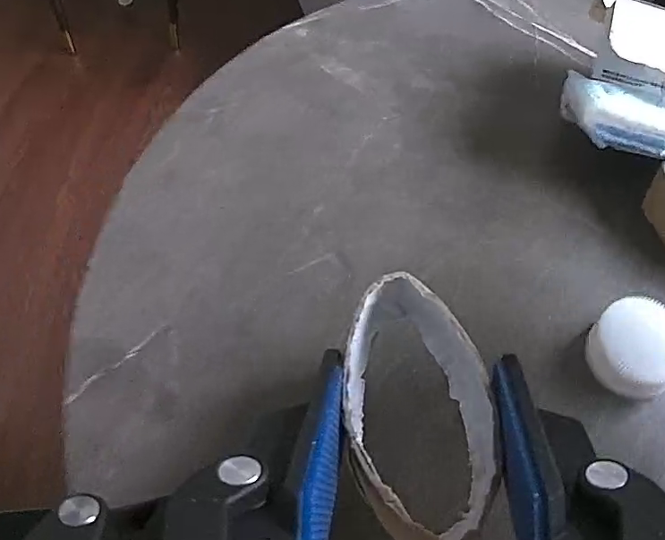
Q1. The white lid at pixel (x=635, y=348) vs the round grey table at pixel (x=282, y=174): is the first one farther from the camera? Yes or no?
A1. no

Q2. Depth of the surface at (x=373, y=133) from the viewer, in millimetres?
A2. Measured from the camera, the surface at (x=373, y=133) is 207 mm away.

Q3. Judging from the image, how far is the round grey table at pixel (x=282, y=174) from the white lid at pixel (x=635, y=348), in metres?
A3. The distance of the round grey table at pixel (x=282, y=174) from the white lid at pixel (x=635, y=348) is about 0.130 m.

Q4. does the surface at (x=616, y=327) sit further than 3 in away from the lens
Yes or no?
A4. yes

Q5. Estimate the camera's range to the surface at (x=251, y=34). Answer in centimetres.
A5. The depth of the surface at (x=251, y=34) is 121.4 cm.

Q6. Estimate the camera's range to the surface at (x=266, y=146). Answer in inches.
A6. From the lens, the surface at (x=266, y=146) is about 7.9 in away.

